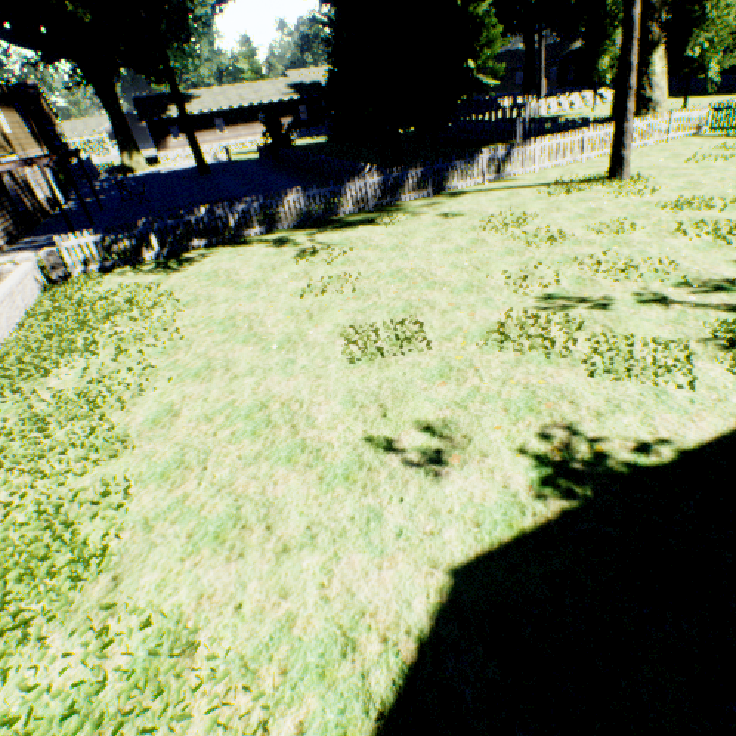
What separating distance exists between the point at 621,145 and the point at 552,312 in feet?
37.3

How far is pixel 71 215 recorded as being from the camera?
29.0 meters

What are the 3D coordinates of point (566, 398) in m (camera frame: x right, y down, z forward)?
(2.64, 0.41, 6.07)

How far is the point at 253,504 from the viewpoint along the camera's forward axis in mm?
5413

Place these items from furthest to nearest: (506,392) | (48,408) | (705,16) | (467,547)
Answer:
(705,16) > (48,408) > (506,392) > (467,547)

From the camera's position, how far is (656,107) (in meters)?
26.2

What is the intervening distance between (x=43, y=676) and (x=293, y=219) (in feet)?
55.1

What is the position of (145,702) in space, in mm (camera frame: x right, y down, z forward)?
(-1702, 2586, 3739)

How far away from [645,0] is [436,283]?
26824mm

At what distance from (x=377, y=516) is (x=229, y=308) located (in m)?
7.60

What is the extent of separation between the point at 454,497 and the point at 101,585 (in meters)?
3.61

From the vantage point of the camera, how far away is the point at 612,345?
701cm

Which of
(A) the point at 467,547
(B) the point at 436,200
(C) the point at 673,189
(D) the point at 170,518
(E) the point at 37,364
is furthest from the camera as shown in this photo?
(B) the point at 436,200

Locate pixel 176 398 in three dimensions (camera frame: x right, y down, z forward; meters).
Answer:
(-3.05, 0.50, 7.86)

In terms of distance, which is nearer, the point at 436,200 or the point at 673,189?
the point at 673,189

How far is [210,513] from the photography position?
17.8 feet

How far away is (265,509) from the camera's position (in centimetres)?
532

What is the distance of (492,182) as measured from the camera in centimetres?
1927

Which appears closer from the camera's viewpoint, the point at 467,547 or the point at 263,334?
the point at 467,547

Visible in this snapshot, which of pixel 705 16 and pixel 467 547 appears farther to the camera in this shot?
pixel 705 16

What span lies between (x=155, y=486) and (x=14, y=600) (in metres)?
1.65

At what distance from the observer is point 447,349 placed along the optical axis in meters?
7.76

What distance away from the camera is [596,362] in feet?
21.9
